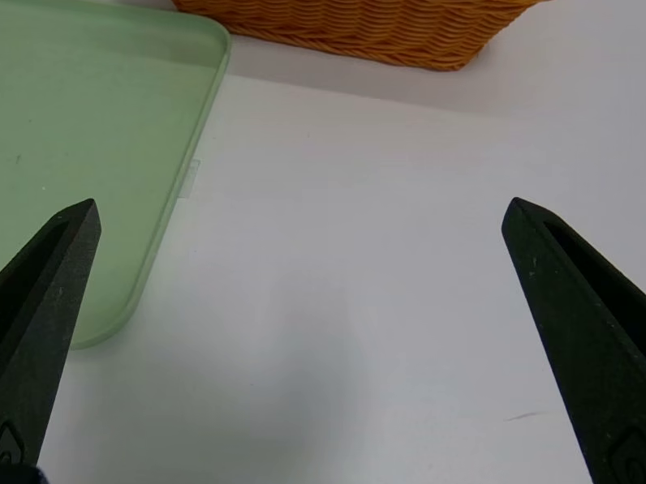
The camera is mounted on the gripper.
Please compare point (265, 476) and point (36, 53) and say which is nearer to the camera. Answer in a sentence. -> That's point (265, 476).
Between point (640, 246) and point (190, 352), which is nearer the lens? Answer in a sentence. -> Point (190, 352) is nearer.
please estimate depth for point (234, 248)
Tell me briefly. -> Roughly 11.6 inches.
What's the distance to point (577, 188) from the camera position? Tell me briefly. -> Roughly 13.9 inches.
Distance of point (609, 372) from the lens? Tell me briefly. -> About 3.4 inches from the camera.
